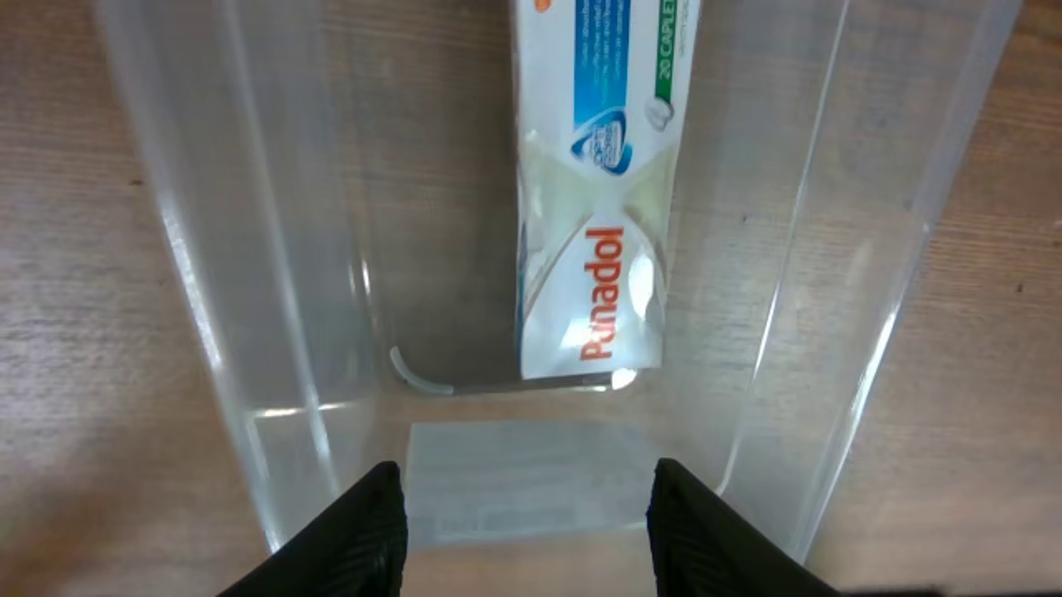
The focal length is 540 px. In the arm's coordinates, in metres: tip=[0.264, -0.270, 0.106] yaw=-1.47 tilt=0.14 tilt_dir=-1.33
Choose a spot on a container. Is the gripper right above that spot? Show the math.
Container: pixel (319, 108)
Where the gripper would land: (488, 257)
Offset right in the image ≈ -0.052 m
Offset up in the image ≈ 0.052 m
Image right, in the arm's axes = (cos(yaw), sin(yaw)) = (cos(-1.47), sin(-1.47)) = (0.101, -0.995)
Image up, in the arm's axes = (-sin(yaw), cos(yaw)) = (0.995, 0.101)
Move = offset right · image right + offset up · image up = -0.052 · (0.101, -0.995) + 0.052 · (0.995, 0.101) = (0.046, 0.057) m
Goal = tip + move = (0.264, -0.270) + (0.046, 0.057) = (0.310, -0.213) m
Distance to move = √(0.046² + 0.057²) = 0.073 m
Lined up (within 0.02 m)? 0.073 ≥ 0.02, so no
